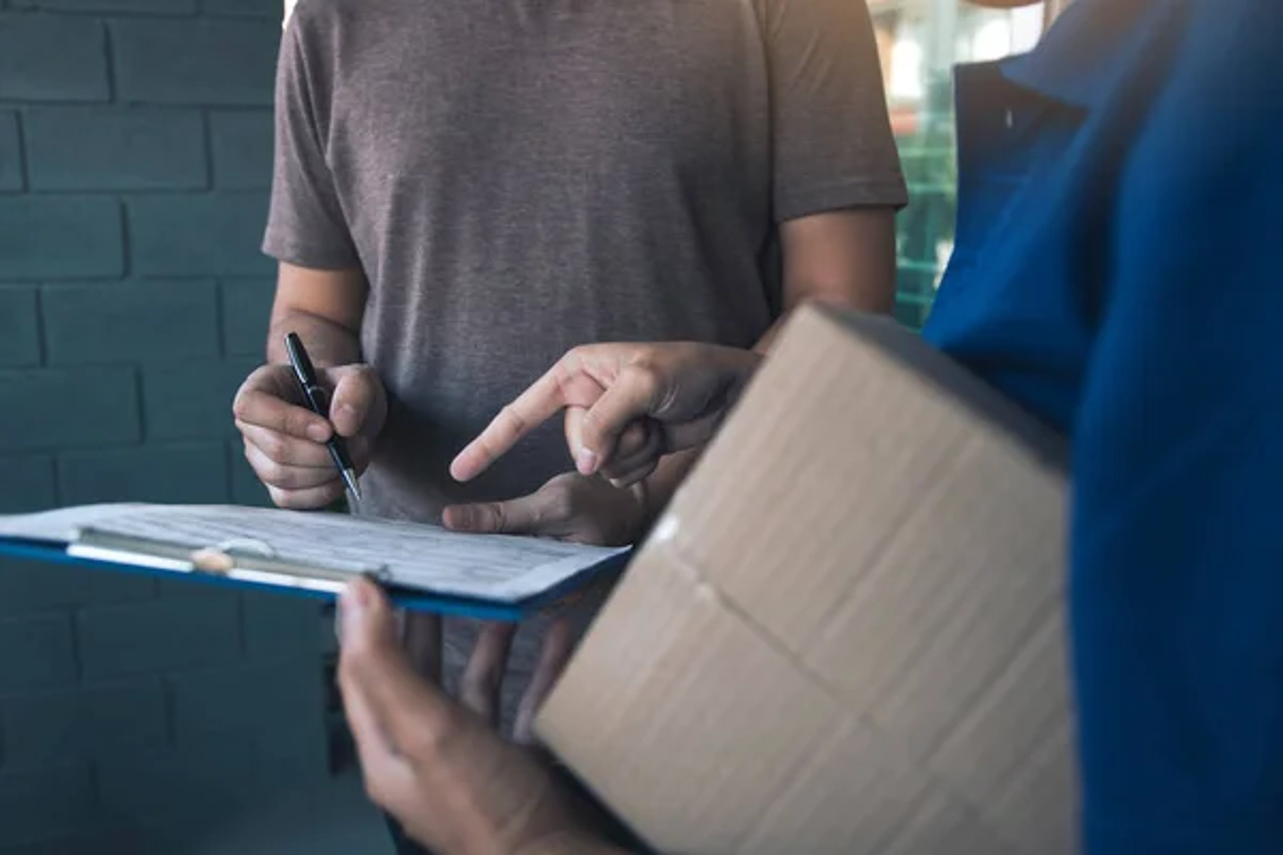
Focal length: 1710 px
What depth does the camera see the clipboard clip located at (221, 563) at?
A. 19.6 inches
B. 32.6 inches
B
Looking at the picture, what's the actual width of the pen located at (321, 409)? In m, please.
0.010 meters
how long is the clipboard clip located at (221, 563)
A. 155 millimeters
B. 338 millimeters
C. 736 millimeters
A
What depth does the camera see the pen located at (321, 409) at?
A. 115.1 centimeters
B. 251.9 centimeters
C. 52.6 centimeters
A
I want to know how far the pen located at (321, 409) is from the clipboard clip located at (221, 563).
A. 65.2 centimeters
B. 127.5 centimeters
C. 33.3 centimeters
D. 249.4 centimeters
C
